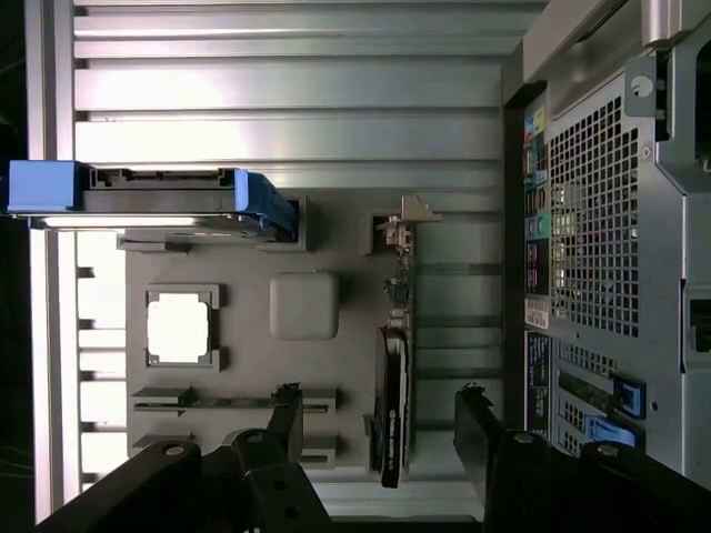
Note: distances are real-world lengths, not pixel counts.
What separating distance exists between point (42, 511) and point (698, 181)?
0.468 m

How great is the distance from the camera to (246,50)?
332 millimetres

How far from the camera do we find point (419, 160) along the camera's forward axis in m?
0.330

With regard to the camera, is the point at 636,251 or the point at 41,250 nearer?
the point at 636,251

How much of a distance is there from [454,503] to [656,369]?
0.214m

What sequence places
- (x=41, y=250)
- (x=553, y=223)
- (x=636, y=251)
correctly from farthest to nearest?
(x=41, y=250)
(x=553, y=223)
(x=636, y=251)

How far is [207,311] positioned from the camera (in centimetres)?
31.3

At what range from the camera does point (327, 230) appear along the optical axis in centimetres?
32.8

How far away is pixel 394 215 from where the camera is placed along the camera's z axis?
273 mm

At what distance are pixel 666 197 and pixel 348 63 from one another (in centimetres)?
24.1

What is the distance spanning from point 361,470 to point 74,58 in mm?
389

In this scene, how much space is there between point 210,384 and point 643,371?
27.5 centimetres

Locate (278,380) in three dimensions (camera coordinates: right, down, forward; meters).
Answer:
(-0.057, 0.081, 0.328)

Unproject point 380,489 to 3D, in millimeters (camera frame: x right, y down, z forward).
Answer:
(20, 167, 335)

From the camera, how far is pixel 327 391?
324 millimetres

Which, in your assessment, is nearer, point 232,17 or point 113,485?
point 113,485

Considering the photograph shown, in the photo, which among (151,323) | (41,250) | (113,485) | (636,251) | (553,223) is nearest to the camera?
(113,485)

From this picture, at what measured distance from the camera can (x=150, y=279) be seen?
32.7 centimetres

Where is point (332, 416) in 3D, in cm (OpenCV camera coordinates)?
(-1.6, 10.9, 32.9)

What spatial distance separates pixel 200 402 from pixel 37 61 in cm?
29.1

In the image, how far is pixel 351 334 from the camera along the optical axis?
329 millimetres

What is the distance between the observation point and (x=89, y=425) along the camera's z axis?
1.114 feet
